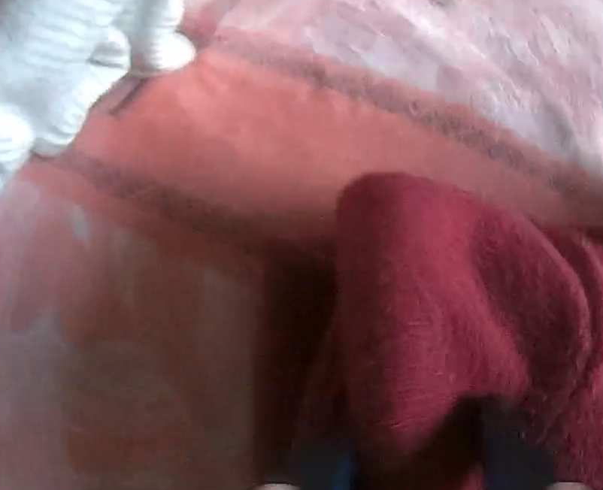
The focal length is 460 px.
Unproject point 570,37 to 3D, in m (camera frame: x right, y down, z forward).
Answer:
(0.219, -0.188, 0.324)

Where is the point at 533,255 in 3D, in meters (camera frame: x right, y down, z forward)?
(0.072, 0.002, 0.133)

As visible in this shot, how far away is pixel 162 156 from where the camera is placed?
208 mm

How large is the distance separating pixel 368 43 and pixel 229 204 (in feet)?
0.46

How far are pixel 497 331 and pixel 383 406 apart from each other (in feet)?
0.14

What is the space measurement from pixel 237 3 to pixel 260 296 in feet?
0.66

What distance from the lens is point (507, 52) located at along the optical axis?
285 millimetres

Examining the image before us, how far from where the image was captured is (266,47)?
251 millimetres

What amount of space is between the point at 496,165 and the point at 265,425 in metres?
0.17

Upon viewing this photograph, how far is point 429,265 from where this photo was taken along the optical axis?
124 millimetres

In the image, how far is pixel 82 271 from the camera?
17.9 cm

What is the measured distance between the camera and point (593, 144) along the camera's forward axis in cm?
24.8

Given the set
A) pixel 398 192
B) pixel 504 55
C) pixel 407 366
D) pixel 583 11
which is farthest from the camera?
pixel 583 11

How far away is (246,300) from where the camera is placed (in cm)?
17.7

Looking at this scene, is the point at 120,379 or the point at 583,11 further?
the point at 583,11

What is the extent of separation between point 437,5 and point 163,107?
0.689 feet

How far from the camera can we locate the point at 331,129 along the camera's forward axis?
223mm

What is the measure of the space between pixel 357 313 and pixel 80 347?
11.3 centimetres

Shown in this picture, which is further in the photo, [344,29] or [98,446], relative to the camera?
[344,29]

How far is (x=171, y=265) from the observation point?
0.18 m

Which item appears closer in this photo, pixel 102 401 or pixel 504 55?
pixel 102 401

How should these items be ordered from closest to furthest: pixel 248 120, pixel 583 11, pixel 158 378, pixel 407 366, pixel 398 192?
pixel 407 366 < pixel 398 192 < pixel 158 378 < pixel 248 120 < pixel 583 11

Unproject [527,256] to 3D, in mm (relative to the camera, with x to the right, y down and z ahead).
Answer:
(70, 3, 132)
